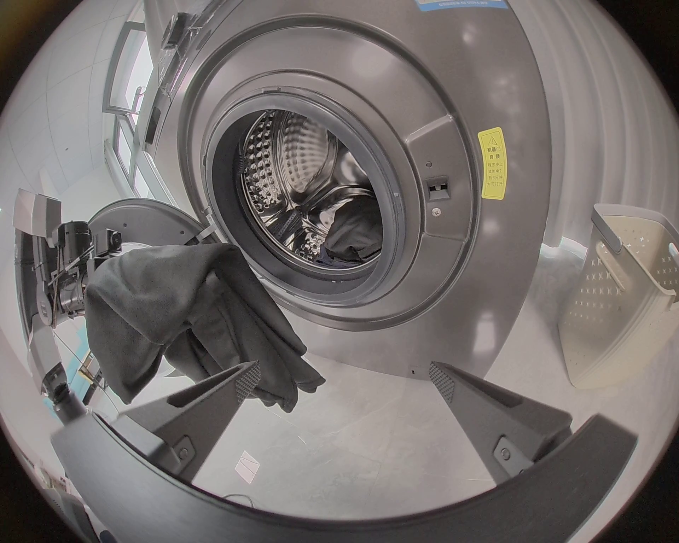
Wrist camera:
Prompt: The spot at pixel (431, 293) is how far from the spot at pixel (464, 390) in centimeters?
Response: 16.2 cm

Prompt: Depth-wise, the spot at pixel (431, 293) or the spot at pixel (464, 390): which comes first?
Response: the spot at pixel (464, 390)

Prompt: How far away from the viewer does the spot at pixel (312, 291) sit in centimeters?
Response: 34.7 cm

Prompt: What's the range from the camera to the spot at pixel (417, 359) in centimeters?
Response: 33.2 cm

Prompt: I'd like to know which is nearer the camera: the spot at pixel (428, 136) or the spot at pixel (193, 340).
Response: the spot at pixel (428, 136)

